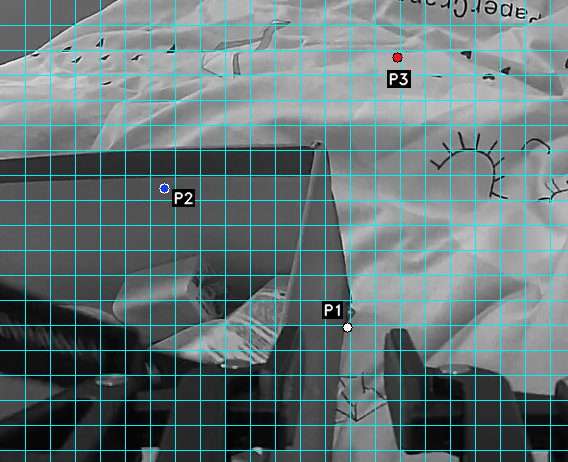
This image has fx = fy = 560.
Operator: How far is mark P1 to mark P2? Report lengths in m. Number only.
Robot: 0.120
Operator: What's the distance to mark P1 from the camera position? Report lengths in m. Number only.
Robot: 0.300
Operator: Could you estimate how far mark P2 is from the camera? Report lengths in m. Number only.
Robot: 0.276
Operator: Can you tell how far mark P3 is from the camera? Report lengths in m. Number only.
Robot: 0.445
